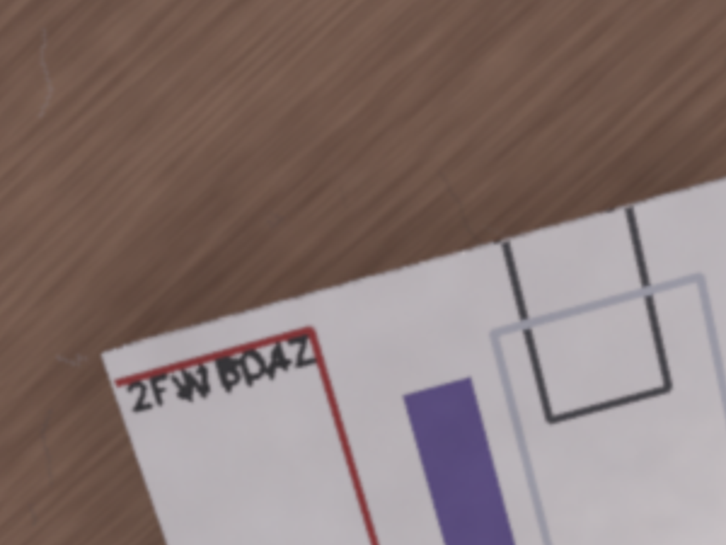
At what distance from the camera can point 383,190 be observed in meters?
0.18

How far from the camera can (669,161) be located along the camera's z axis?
7.13 inches

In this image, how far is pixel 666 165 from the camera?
0.18m

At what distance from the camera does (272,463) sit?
0.17 metres

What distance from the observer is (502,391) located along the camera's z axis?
169 mm

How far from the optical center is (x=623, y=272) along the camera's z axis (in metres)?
0.17

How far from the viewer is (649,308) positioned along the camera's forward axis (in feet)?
0.55

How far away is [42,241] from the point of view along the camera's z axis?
0.618 ft
